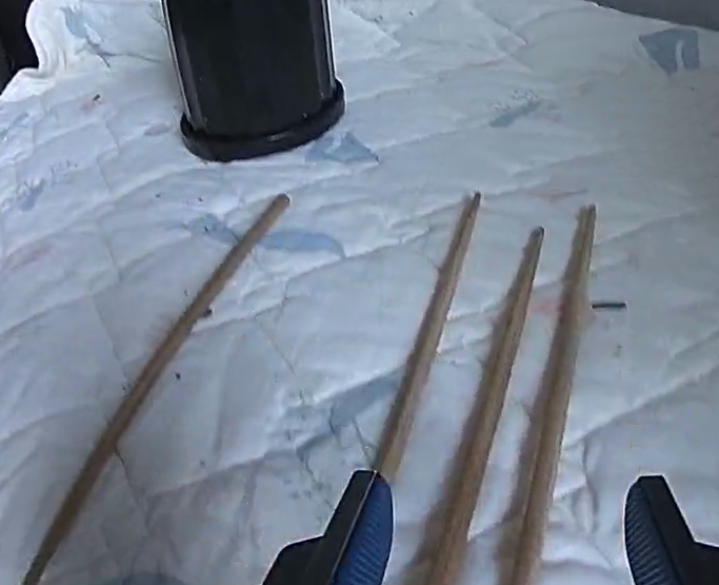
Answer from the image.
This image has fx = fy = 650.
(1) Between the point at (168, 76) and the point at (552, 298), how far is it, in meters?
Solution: I'd say 0.419 meters.
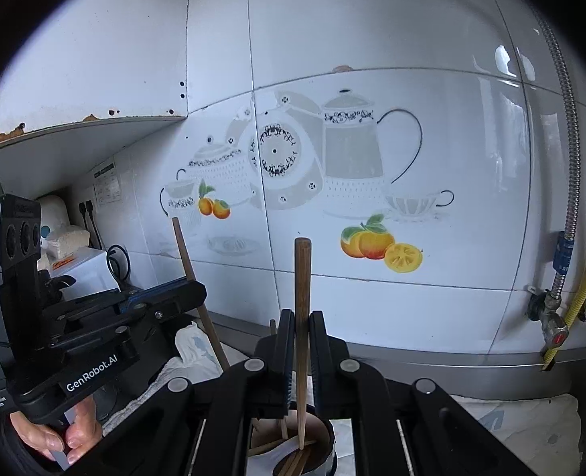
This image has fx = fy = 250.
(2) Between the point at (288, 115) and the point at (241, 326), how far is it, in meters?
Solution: I'd say 0.341 meters.
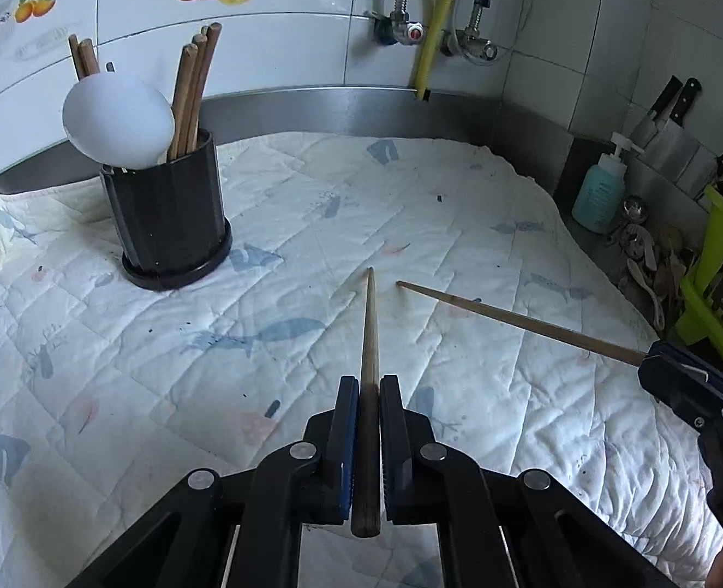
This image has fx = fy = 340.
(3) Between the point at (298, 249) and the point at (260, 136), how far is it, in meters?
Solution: I'd say 0.197 meters.
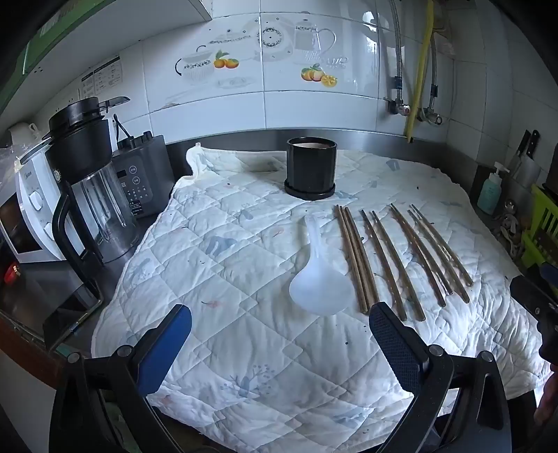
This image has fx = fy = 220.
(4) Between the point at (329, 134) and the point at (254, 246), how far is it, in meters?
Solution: I'd say 0.412 meters.
